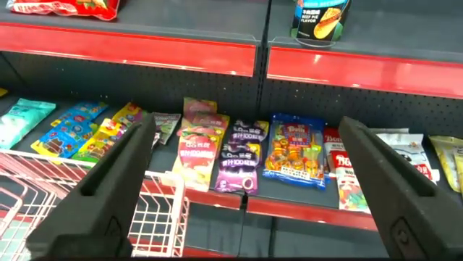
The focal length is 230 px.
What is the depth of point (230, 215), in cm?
93.1
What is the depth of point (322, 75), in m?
0.29
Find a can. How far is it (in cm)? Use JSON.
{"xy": [320, 14], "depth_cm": 26.8}
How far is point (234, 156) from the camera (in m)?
0.66
